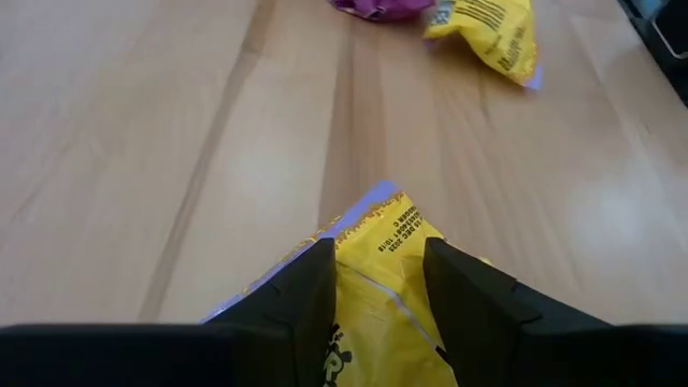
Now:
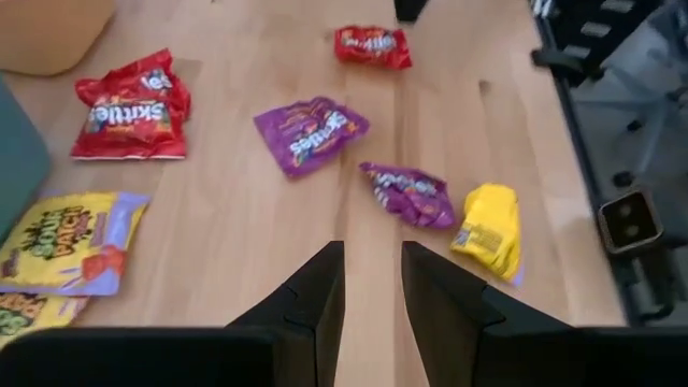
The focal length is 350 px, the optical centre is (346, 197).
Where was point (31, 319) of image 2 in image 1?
out of view
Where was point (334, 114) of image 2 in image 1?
out of view
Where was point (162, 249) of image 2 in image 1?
out of view
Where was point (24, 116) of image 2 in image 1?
out of view
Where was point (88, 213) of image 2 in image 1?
out of view
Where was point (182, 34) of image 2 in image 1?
out of view
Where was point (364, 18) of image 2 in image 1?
out of view
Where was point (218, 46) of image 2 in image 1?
out of view
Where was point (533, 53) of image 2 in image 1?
out of view
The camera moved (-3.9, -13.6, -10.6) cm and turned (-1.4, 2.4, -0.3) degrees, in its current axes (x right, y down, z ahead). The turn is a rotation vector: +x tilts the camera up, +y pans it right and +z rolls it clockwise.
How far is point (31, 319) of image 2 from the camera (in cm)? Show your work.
In image 1: out of view, so can't triangulate
Depth by eye ≈ 20.4 cm
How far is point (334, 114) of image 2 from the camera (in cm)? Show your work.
In image 1: out of view, so can't triangulate
Depth by eye ≈ 30.4 cm
